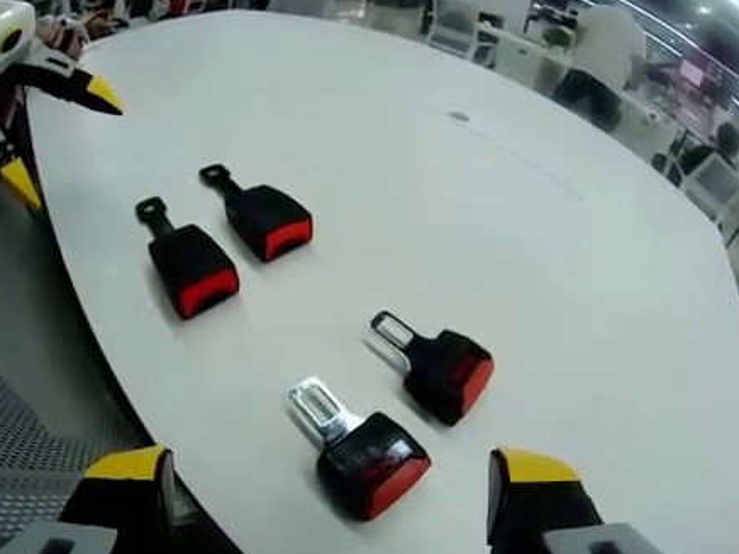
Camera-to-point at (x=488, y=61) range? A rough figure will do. About 2254 mm
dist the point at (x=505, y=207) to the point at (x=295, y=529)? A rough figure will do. About 427 mm
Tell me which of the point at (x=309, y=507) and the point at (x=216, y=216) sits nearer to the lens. The point at (x=309, y=507)
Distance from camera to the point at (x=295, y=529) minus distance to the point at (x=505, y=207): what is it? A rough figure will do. About -287 mm
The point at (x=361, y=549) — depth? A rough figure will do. About 158 mm
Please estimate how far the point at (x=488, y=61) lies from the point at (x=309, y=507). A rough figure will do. About 2889 mm
